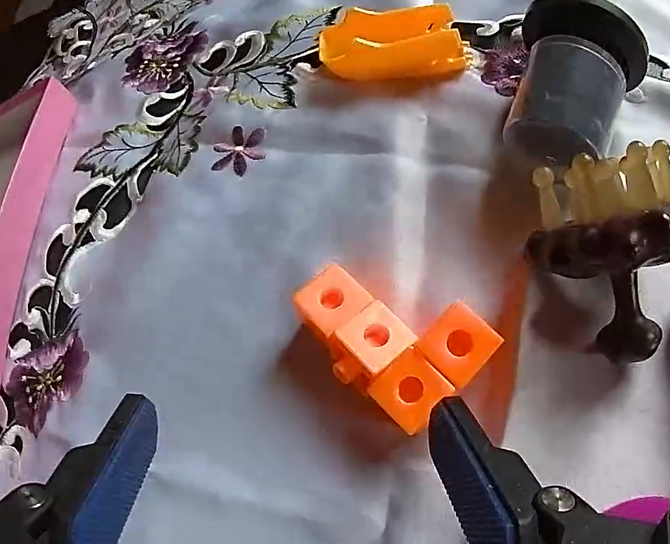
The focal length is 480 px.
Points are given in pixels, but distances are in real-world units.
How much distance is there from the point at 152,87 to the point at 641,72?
0.266 meters

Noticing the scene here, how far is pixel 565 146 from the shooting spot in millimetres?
151

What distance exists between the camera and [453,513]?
132 mm

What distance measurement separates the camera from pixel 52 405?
0.181 meters

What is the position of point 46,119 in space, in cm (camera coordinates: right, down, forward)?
(-17.8, -9.7, 24.6)

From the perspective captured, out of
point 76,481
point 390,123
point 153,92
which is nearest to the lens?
point 76,481

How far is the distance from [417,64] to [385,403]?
0.151 meters

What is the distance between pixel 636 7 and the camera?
0.672 ft

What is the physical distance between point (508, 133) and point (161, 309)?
15.5cm

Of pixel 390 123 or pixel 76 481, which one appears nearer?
pixel 76 481

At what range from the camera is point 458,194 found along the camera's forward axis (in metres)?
0.181

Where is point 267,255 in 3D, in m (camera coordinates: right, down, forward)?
(-0.027, -0.007, 0.188)

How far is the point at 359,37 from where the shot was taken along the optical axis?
0.198m

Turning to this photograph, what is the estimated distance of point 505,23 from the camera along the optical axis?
0.214 meters

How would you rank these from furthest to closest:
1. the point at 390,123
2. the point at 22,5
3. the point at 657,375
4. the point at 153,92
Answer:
the point at 22,5
the point at 153,92
the point at 390,123
the point at 657,375

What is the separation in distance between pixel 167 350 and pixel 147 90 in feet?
0.572

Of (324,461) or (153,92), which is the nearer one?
(324,461)

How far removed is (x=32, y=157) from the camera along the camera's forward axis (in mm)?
232

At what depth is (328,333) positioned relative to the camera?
0.476 ft

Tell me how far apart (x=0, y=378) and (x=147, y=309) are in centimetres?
9.5

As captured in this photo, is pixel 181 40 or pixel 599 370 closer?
pixel 599 370

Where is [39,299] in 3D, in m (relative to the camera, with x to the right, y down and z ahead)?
(-0.152, 0.014, 0.212)

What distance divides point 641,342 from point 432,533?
8.9 centimetres
